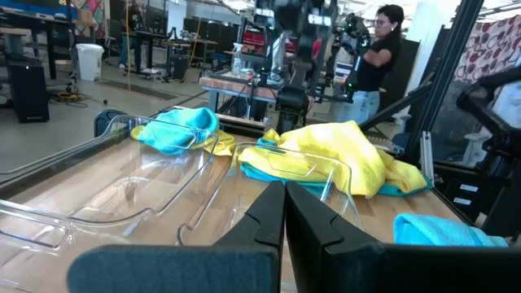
In this image, the teal towel seen at x=420, y=230 sits on the gripper's right.
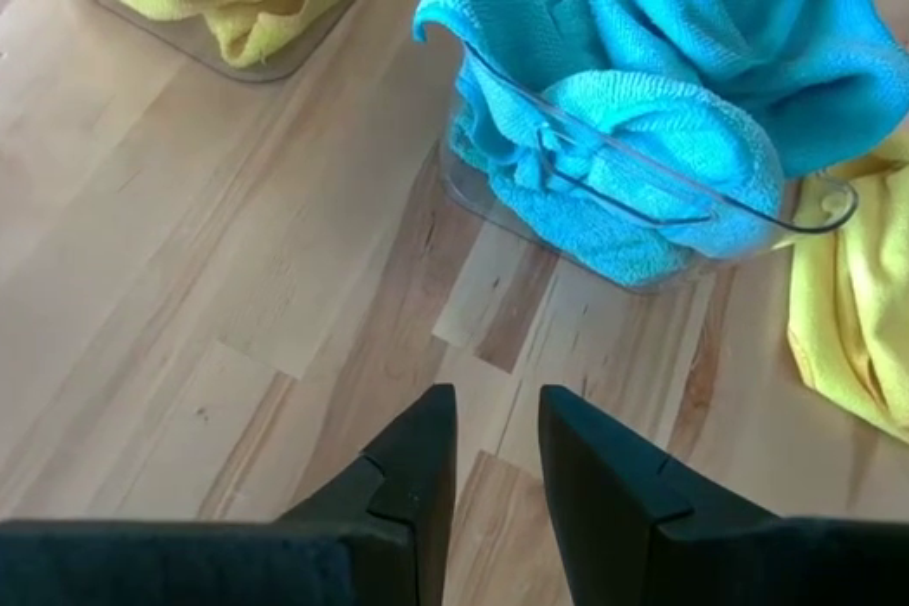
In this image, the yellow towel seen at x=896, y=279 sits on the gripper's right.
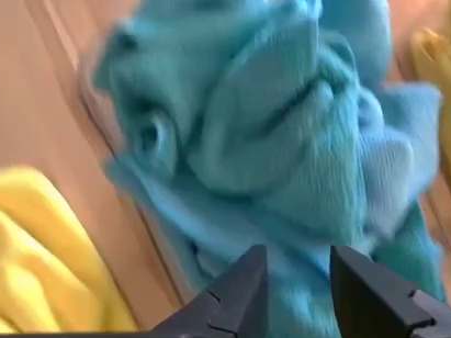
In this image, the yellow towel seen at x=11, y=275 sits on the gripper's left.
